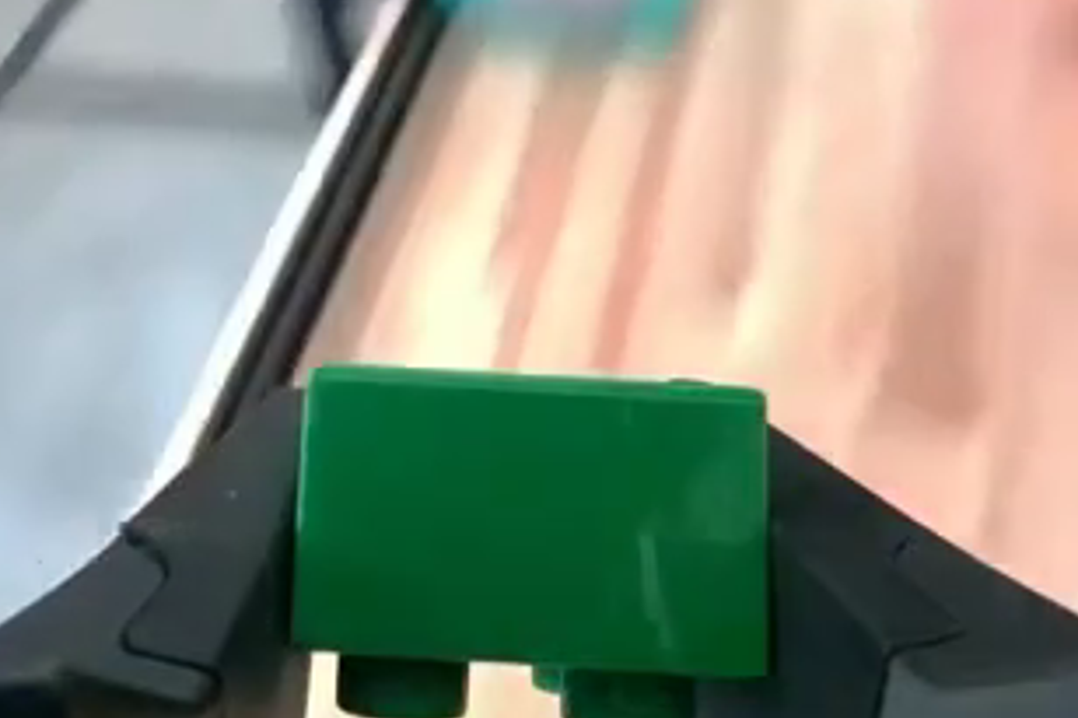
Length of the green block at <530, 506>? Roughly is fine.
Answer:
0.03 meters.
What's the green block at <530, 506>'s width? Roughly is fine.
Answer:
0.02 meters.
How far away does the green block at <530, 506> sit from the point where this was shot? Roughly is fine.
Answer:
0.08 meters.
